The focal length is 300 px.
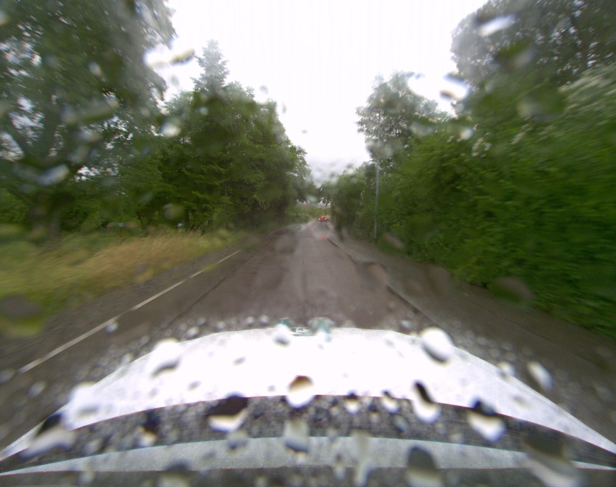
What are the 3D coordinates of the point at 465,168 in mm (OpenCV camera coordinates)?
(3233, -1535, 6083)

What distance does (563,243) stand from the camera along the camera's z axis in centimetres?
414

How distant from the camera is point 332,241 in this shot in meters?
17.5

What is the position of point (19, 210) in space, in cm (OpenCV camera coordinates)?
(-2080, -234, 2055)

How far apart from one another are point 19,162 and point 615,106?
11592mm

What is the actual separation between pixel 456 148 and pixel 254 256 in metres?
7.75

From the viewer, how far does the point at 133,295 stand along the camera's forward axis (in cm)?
597

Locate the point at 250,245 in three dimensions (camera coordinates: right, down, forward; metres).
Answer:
(-3.15, 0.08, 15.98)

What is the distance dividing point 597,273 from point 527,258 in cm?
97

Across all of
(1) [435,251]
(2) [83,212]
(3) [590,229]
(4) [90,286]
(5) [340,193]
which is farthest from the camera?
(5) [340,193]

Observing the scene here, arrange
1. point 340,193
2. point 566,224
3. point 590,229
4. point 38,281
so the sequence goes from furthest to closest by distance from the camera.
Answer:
1. point 340,193
2. point 38,281
3. point 566,224
4. point 590,229

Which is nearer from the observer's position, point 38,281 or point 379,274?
point 38,281

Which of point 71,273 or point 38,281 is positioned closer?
point 38,281

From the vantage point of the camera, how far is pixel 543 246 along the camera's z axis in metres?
4.39

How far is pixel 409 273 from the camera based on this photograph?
295 inches

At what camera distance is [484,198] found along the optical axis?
5509 mm

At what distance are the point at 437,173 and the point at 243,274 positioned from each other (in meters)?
5.42

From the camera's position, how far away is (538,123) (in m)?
5.09

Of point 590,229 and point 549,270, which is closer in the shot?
point 590,229

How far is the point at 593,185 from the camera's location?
11.9 ft

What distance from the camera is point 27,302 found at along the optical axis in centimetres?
455

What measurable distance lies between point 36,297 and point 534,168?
26.1ft

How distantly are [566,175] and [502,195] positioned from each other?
120 centimetres
